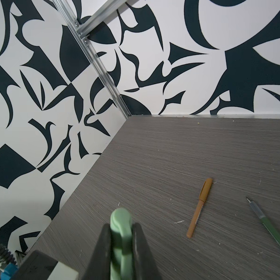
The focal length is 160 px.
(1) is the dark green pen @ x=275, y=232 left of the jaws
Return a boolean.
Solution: False
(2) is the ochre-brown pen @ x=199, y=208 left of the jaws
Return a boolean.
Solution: False
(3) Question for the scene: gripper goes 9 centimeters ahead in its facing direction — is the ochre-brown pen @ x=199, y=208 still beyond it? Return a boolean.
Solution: True
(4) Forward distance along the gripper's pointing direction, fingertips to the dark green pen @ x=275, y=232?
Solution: 10.7 centimeters or so.
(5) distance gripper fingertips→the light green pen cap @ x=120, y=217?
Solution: Roughly 1.4 centimeters.
